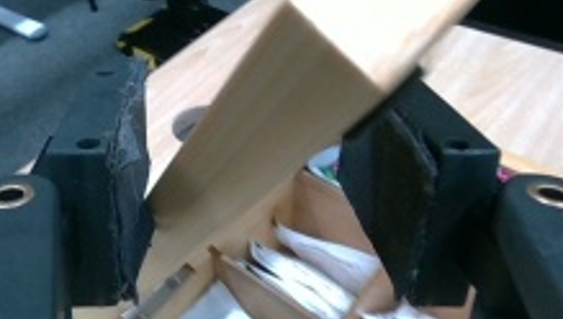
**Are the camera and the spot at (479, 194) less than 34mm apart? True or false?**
false

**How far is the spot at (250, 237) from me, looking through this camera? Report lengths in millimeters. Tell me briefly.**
Looks like 299mm.

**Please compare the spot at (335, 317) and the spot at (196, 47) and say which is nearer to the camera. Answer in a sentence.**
It looks like the spot at (335, 317) is nearer.

